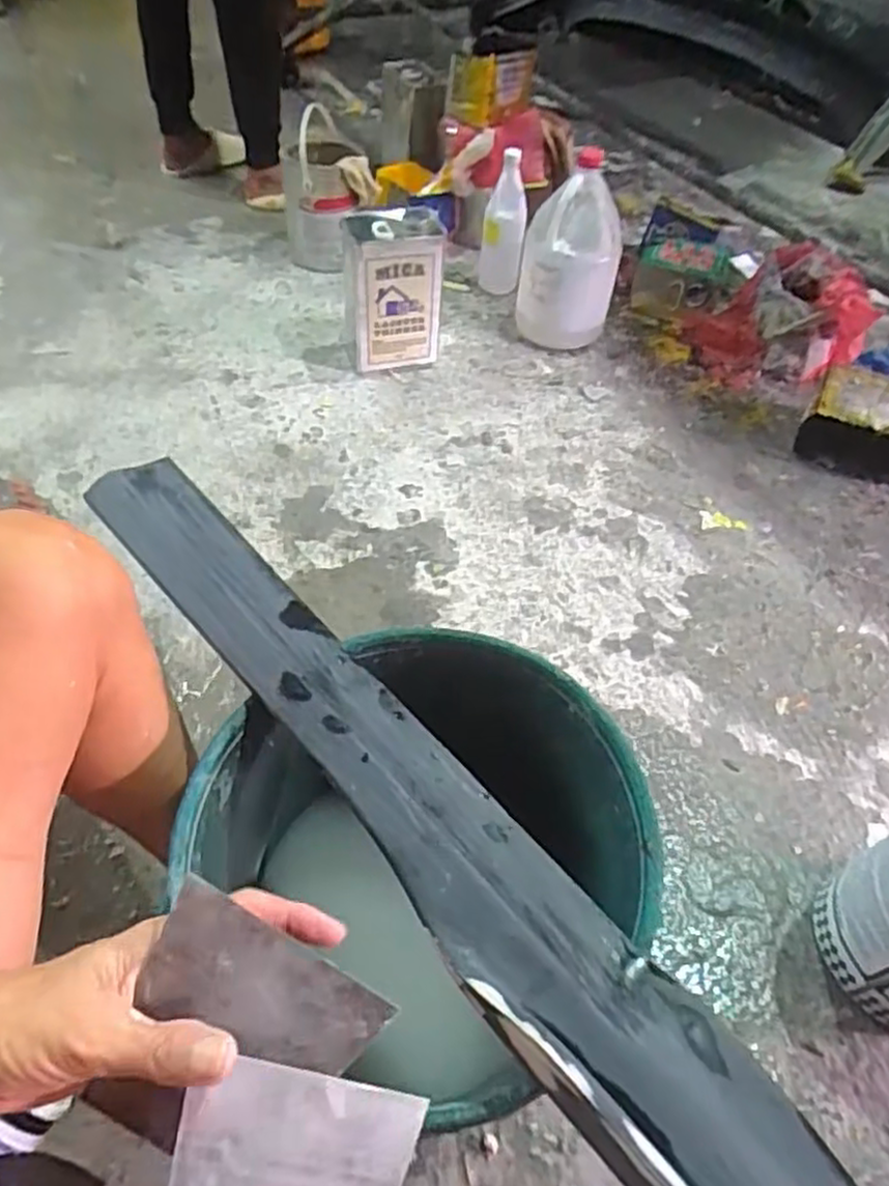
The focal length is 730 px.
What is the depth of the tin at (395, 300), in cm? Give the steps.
Edges: (396, 208), (398, 370)
True size ≈ 28.0 cm
Apparent size = sqrt((398 - 396)^2 + (370 - 208)^2) = 162 px
Depth = focal length * true size / apparent size = 730 * 28.0 / 162 = 126.2 cm
